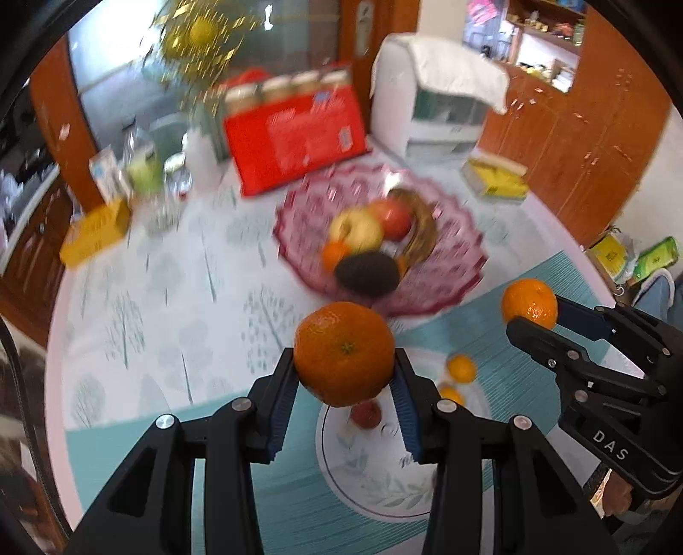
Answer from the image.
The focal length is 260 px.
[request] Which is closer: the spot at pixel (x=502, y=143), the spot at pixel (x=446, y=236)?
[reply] The spot at pixel (x=446, y=236) is closer to the camera.
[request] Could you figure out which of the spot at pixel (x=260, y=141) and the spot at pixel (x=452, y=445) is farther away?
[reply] The spot at pixel (x=260, y=141), I'd say.
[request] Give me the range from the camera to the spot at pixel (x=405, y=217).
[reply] About 34.4 cm.
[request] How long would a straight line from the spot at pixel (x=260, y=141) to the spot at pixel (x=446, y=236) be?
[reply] Around 33.0 cm.
